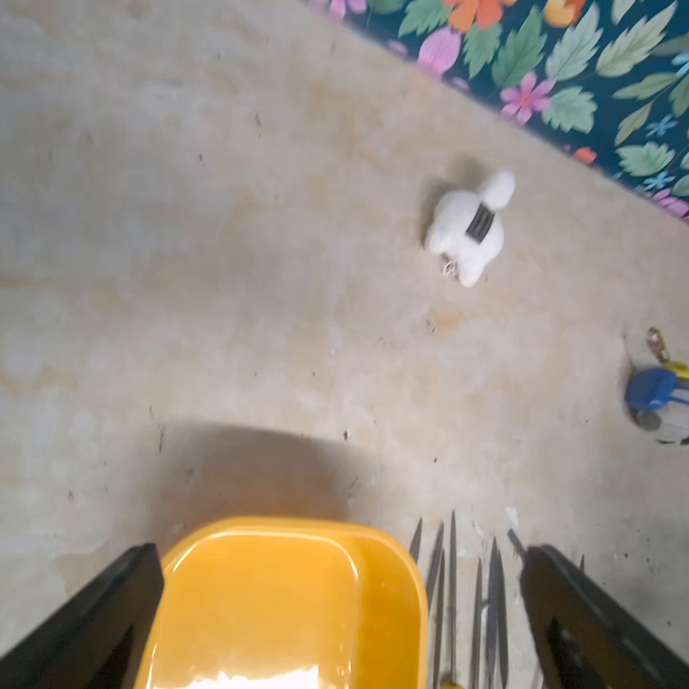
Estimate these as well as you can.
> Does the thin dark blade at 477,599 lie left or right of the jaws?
Should be right.
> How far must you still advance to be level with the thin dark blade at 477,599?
The thin dark blade at 477,599: 135 millimeters.
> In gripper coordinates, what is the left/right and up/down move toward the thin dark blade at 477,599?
It's 106 millimeters to the right and 234 millimeters down.
